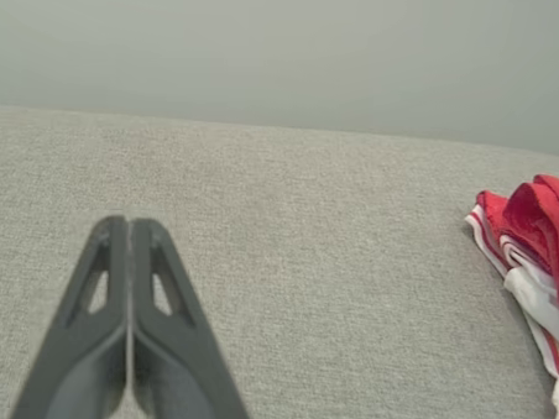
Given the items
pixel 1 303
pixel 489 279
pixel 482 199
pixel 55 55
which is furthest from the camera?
pixel 55 55

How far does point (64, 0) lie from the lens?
612mm

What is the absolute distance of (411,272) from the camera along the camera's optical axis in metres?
0.362

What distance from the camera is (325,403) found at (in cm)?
27.4

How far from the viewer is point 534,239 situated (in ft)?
1.171

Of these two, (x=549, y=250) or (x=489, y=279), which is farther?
(x=489, y=279)

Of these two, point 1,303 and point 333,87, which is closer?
point 1,303

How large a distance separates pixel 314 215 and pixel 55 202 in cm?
15.8

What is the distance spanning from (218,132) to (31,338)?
25.5cm

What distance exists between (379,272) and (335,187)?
0.087 meters

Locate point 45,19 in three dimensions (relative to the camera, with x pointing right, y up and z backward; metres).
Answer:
(-0.252, 0.211, -0.623)

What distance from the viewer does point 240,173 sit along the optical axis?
1.370 feet

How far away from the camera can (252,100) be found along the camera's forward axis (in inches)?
27.04

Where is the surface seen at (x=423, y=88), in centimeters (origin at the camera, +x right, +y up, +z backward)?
(14.3, 12.6, -68.4)

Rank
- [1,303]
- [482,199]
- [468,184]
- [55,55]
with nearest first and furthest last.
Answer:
[1,303], [482,199], [468,184], [55,55]

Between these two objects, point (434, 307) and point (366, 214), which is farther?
point (366, 214)

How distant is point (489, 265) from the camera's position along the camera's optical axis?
1.256ft

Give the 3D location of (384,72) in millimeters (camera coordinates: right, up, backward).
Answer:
(103, 142, -673)

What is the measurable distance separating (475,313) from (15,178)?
0.268m

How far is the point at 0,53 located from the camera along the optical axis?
0.644m

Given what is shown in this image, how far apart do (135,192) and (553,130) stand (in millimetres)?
507

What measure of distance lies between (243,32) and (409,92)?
0.605ft

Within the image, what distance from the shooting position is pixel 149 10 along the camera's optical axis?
62.2 centimetres
